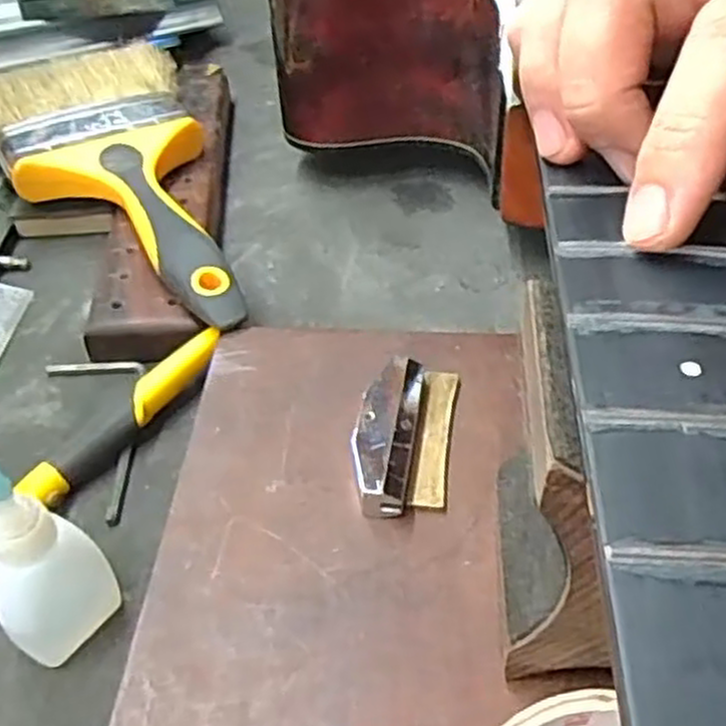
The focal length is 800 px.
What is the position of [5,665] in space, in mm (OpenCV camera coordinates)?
(-114, 96, 258)

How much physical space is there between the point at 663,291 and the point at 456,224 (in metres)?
0.253

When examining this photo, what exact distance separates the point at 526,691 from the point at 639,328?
111 mm

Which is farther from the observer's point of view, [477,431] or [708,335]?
[477,431]

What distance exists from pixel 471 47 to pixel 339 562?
0.267m

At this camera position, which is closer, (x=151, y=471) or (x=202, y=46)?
(x=151, y=471)

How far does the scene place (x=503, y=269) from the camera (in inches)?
15.55

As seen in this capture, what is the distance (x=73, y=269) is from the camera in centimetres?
40.3

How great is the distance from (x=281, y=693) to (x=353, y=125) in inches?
11.71

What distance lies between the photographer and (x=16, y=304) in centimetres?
38.9

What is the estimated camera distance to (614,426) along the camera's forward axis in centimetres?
15.1

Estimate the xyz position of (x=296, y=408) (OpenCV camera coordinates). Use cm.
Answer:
(-2.5, 1.7, 30.1)

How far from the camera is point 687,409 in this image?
153 millimetres

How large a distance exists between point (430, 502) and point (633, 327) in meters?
0.115

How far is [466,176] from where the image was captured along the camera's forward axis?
0.452 meters

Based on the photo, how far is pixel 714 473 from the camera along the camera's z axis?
0.466 feet

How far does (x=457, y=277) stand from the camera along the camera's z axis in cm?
39.3

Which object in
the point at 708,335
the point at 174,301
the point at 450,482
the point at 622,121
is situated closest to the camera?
the point at 708,335

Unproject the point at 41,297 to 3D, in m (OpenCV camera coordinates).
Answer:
(-0.157, -0.032, 0.392)

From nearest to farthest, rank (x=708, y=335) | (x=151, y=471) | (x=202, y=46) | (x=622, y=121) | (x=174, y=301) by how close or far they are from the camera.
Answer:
(x=708, y=335)
(x=622, y=121)
(x=151, y=471)
(x=174, y=301)
(x=202, y=46)

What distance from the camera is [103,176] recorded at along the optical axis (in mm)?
393

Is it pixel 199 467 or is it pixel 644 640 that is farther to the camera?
pixel 199 467

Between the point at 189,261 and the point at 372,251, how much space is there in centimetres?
10.3
